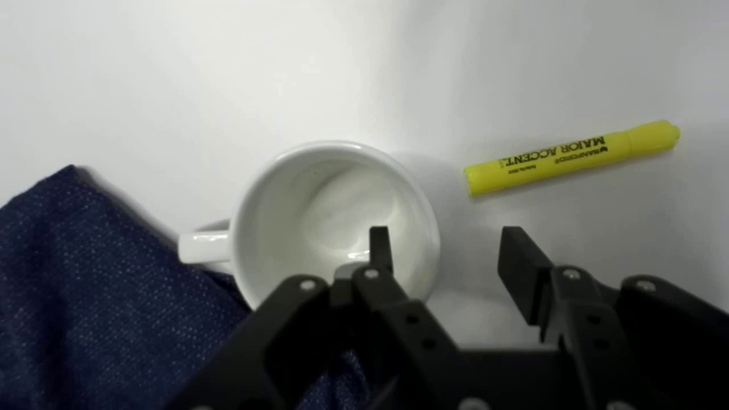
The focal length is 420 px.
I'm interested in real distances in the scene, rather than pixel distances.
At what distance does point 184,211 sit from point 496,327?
0.218 metres

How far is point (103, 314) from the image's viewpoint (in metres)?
0.256

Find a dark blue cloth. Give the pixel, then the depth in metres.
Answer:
[97, 295], 0.256 metres

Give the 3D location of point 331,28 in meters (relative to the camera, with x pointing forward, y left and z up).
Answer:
(0.251, 0.022, 0.107)

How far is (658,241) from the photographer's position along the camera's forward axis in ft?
0.842

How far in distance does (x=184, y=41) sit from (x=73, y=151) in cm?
10.3

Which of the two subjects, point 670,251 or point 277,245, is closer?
point 277,245

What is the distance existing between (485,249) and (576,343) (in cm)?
18.1

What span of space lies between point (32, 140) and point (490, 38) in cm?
29.5

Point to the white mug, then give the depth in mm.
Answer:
[336,188], 265 mm

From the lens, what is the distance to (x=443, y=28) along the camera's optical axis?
24.6 cm

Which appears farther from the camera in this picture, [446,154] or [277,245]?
[446,154]

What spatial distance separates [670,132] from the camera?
0.234m

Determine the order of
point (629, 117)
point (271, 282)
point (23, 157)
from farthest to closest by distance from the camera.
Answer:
point (23, 157)
point (629, 117)
point (271, 282)

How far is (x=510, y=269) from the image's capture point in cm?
15.8

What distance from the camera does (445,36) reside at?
0.247 metres

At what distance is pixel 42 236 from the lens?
0.812 ft

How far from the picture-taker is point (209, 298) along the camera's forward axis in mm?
246

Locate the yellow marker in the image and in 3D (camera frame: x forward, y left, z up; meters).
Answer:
(573,157), at (0.237, -0.117, 0.028)

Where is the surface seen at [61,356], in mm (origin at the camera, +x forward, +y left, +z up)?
(254, 186, -91)
